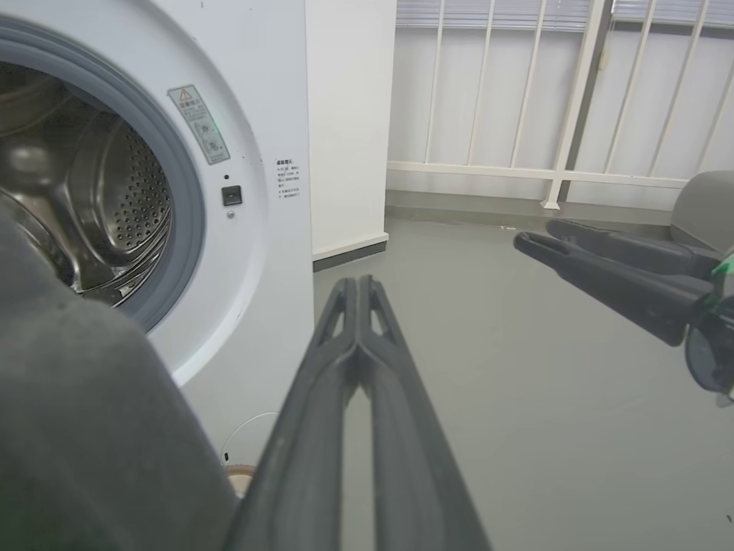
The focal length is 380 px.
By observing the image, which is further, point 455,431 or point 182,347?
point 455,431

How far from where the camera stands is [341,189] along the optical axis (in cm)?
123.5

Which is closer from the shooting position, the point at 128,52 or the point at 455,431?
the point at 128,52

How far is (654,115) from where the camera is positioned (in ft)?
4.605

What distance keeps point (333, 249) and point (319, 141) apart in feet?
1.225

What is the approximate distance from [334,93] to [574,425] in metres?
1.039

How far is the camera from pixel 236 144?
418 millimetres

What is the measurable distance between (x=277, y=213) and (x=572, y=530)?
658mm

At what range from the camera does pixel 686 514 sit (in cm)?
61.0

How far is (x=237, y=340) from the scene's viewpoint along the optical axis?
50.2cm

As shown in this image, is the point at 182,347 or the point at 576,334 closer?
the point at 182,347

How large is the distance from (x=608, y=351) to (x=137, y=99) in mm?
1120

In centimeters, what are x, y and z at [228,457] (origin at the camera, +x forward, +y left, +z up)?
(58.4, 21.5, -28.3)

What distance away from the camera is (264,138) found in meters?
0.415

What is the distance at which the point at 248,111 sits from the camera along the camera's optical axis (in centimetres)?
39.4

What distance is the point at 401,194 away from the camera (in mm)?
1842

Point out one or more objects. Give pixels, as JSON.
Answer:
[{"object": "white railing", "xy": [570, 115]}]

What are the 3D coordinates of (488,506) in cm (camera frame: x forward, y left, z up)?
(60.8, -19.5, -37.4)
